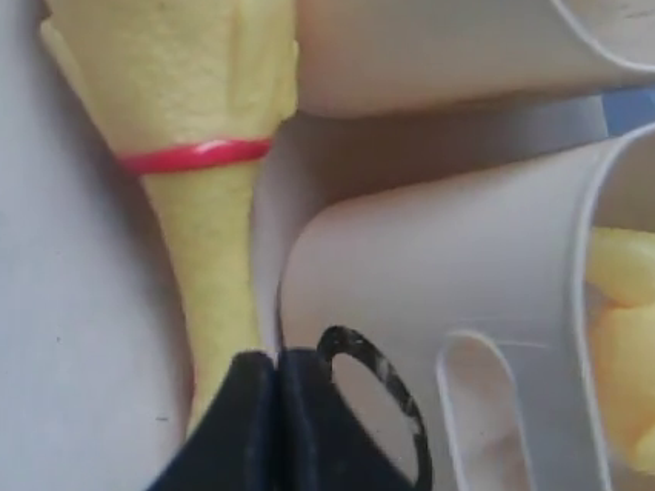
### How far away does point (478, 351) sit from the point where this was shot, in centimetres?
23.7

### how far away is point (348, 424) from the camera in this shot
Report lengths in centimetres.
9.4

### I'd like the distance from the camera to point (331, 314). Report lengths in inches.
10.9

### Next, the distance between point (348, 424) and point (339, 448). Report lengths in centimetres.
0.6

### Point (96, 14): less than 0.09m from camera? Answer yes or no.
no

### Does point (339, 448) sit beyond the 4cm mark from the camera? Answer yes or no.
yes

